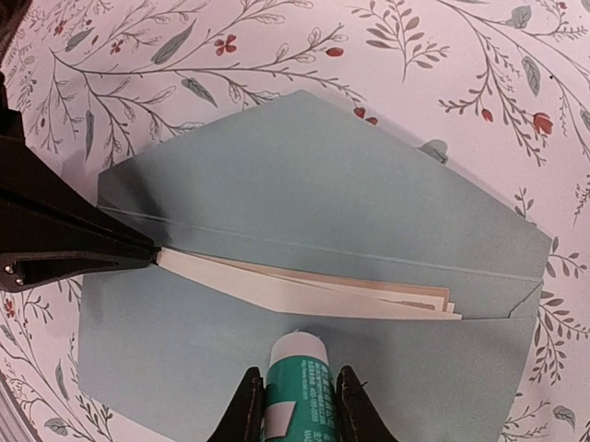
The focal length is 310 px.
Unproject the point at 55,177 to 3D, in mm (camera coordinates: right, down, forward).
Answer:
(-92, -16, 95)

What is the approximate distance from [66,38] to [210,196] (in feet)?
0.695

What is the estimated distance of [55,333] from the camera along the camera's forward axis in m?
0.147

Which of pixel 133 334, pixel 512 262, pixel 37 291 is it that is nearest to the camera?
pixel 512 262

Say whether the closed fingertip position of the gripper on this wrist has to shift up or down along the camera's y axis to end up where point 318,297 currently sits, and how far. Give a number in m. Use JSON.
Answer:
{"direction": "up", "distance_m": 0.021}

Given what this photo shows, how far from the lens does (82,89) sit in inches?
6.49

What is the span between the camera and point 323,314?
0.119 meters

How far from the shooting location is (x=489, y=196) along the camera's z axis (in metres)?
0.112

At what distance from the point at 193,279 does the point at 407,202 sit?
96 mm

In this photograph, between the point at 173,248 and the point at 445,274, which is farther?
the point at 173,248

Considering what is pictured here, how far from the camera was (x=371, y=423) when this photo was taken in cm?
6.1

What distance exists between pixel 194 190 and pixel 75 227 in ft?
0.183

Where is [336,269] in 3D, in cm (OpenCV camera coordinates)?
(1.6, 2.0, 12.1)

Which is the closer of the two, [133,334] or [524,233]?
[524,233]

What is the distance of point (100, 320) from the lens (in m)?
0.137

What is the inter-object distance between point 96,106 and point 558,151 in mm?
252

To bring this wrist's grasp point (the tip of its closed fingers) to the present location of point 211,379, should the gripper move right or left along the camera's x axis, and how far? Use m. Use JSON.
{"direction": "left", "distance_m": 0.039}

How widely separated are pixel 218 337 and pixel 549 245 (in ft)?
0.488

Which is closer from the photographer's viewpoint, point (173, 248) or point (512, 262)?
point (512, 262)

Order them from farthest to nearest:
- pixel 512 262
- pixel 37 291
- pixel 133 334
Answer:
pixel 37 291 > pixel 133 334 > pixel 512 262

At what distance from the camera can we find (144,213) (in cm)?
14.0

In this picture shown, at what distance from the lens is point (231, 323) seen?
126 millimetres

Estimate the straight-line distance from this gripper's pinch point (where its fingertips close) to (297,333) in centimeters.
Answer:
2.0

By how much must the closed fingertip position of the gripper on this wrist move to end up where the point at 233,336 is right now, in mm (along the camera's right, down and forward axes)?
(-28, -3, 31)

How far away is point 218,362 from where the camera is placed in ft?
0.408

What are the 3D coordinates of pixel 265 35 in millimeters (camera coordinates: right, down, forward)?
(-15, -93, 141)

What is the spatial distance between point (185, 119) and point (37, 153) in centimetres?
13.3
